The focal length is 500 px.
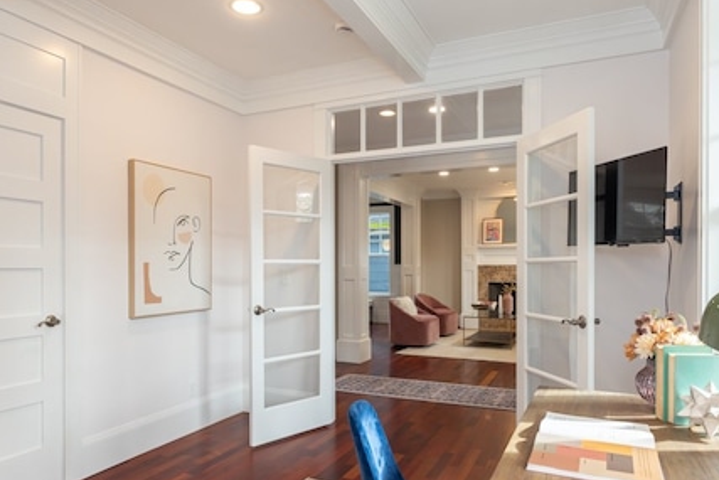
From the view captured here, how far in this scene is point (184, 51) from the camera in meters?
3.63

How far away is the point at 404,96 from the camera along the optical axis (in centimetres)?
377

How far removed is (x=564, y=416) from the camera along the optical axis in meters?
1.51

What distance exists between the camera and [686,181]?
2.54 meters

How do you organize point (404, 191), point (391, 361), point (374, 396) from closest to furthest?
point (374, 396) → point (391, 361) → point (404, 191)

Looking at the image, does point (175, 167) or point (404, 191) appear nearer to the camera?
point (175, 167)

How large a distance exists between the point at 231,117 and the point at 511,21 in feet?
7.45

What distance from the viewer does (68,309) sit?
2.78 metres

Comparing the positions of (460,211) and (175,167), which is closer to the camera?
(175,167)

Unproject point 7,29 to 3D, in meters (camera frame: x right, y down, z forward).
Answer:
(-1.80, -1.07, 2.59)

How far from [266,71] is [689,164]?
2.98 m

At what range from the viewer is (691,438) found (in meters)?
1.34

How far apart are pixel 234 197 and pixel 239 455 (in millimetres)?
2030

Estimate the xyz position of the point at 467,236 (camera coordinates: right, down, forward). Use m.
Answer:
(2.06, -0.04, 9.63)

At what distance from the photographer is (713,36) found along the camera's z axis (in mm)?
2138

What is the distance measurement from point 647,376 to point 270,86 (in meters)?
3.49

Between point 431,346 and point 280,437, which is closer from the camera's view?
point 280,437

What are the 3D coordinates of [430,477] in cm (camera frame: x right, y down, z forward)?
(41, 139, 284)

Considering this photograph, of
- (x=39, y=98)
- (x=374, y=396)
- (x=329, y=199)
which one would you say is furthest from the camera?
(x=374, y=396)

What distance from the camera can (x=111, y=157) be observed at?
10.4 feet

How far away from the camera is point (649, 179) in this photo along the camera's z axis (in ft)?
8.36

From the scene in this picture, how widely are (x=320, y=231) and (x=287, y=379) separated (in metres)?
1.15

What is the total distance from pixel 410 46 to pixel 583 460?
2.74m
